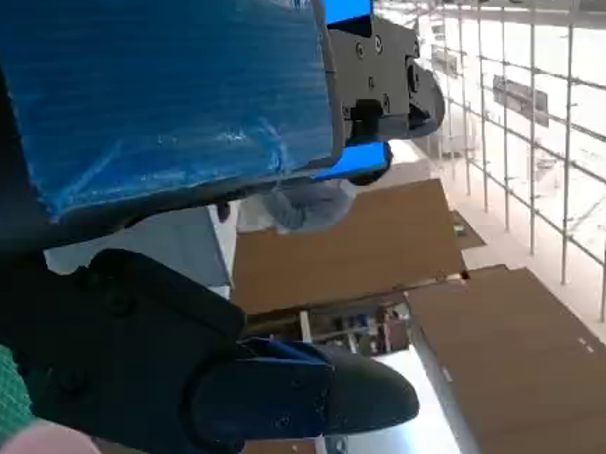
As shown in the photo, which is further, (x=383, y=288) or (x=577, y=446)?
(x=383, y=288)

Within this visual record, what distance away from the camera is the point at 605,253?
3.555 meters

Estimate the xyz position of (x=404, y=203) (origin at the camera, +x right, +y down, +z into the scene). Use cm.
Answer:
(76.1, -17.4, 408.4)

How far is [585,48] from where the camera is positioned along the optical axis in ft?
11.495

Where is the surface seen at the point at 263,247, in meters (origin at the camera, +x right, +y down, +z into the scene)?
(-0.264, 0.148, 3.763)

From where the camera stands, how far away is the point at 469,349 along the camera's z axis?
2977 millimetres

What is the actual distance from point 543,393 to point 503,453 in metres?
0.446

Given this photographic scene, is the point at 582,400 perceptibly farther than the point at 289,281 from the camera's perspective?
No

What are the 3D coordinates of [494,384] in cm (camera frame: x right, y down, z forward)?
(98.9, 81.2, 269.7)

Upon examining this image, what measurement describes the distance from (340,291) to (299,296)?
269mm

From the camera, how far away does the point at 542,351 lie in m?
2.855

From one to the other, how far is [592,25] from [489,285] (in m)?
1.728

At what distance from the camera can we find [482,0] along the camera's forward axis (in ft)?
14.795

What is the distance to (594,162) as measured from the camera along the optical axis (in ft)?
11.812

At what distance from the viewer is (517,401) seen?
2.569 m

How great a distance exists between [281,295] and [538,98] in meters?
2.465

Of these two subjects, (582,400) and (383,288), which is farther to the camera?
(383,288)

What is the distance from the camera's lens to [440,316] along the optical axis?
3.309 m

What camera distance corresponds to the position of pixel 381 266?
3.715 m

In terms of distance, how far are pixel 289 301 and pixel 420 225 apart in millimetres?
1151

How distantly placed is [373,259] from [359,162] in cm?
234.1
